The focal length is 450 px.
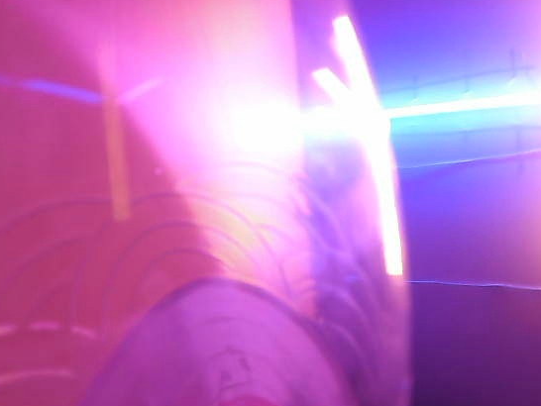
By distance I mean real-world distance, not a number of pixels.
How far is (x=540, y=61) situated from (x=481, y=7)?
10.03 inches

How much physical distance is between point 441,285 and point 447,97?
0.649m

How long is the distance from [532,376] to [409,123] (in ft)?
3.097

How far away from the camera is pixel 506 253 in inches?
59.63

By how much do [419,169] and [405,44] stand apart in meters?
0.432

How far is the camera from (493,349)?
5.043ft

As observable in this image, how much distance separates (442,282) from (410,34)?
0.863 m

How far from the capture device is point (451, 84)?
1.535m

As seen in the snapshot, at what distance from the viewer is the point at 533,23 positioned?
56.42 inches

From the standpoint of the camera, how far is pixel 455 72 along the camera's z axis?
1.525 metres

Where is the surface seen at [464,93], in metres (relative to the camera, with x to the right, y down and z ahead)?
(0.647, -0.365, 1.527)

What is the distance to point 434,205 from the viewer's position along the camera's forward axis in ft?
5.207

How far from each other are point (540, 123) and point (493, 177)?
0.708 feet

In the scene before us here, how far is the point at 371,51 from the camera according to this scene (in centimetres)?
160.8

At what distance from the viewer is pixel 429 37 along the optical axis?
153.6cm

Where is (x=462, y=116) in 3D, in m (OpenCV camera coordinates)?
(0.647, -0.292, 1.541)

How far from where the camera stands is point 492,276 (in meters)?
1.531

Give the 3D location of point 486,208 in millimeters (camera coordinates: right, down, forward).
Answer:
(729, 19, 1532)
